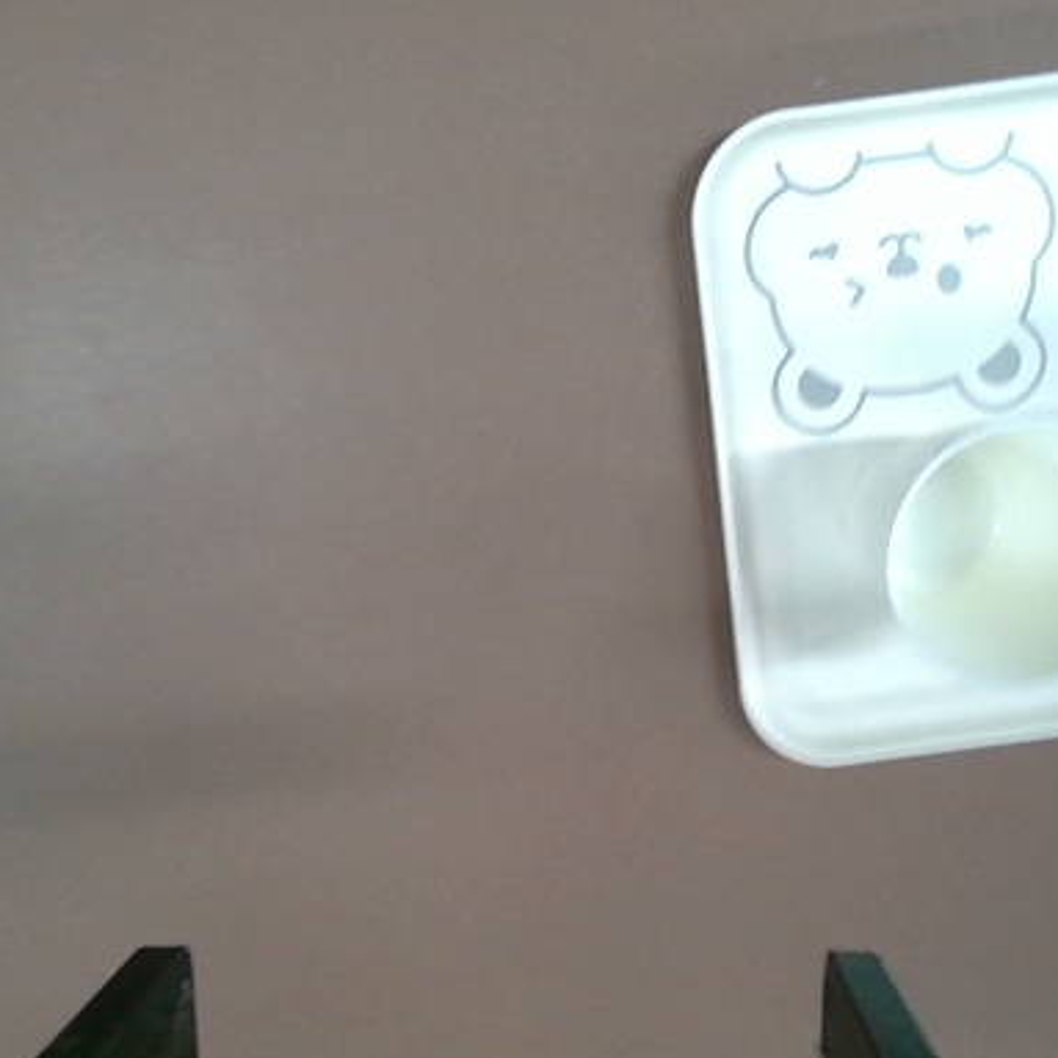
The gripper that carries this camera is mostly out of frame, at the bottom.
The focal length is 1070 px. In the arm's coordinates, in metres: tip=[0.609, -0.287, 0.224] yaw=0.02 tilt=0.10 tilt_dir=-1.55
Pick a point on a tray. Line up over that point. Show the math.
Tray: at (799, 622)
Going straight down, the gripper lands at: (546, 657)
Offset right in the picture: about 0.091 m
Offset up in the picture: about 0.011 m
Picture right, in the arm's axes = (cos(yaw), sin(yaw)) = (cos(0.02), sin(0.02)) = (1.000, 0.020)
Picture up, in the arm's axes = (-sin(yaw), cos(yaw)) = (-0.020, 1.000)
Move = offset right * picture right + offset up * picture up = 0.091 * (1.000, 0.020) + 0.011 * (-0.020, 1.000) = (0.091, 0.013) m
Goal = tip + move = (0.609, -0.287) + (0.091, 0.013) = (0.700, -0.274) m
Length of the move = sqrt(0.091^2 + 0.013^2) = 0.092 m
Lined up already (within 0.02 m)? 0.092 >= 0.02, so no
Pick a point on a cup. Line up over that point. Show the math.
Cup: at (1023, 548)
Going straight down, the gripper lands at: (546, 657)
Offset right in the picture: about 0.171 m
Offset up in the picture: about 0.037 m
Picture right, in the arm's axes = (cos(yaw), sin(yaw)) = (cos(0.02), sin(0.02)) = (1.000, 0.020)
Picture up, in the arm's axes = (-sin(yaw), cos(yaw)) = (-0.020, 1.000)
Move = offset right * picture right + offset up * picture up = 0.171 * (1.000, 0.020) + 0.037 * (-0.020, 1.000) = (0.170, 0.040) m
Goal = tip + move = (0.609, -0.287) + (0.170, 0.040) = (0.779, -0.247) m
Length of the move = sqrt(0.170^2 + 0.040^2) = 0.175 m
Lined up already (within 0.02 m)? 0.175 >= 0.02, so no
